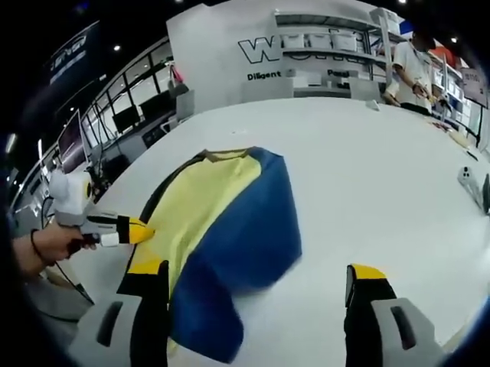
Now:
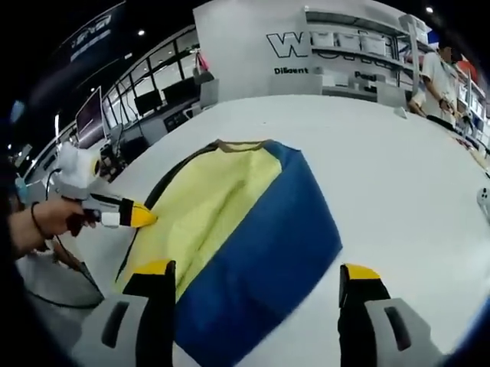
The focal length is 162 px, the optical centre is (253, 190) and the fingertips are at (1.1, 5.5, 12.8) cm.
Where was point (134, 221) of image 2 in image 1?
[132, 238]
